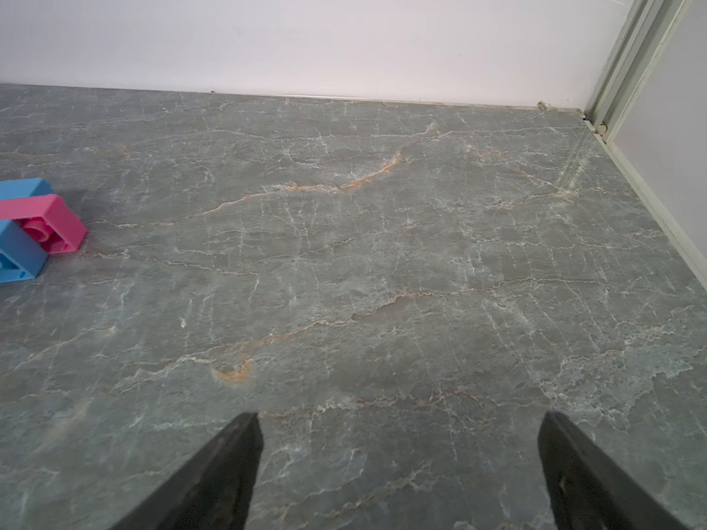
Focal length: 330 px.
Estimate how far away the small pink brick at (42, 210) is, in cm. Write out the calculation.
Actual span ≈ 3.0 cm
Endpoints: (29, 236), (51, 194)
Span in pixels = sqrt((51 - 29)^2 + (236 - 194)^2) = 47 px
Distance from the camera = focal length * actual span / span in pixels = 330 * 3.0 / 47 = 21.1 cm
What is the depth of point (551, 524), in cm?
13.9
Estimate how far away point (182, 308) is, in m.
0.198
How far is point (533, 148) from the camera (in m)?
0.327
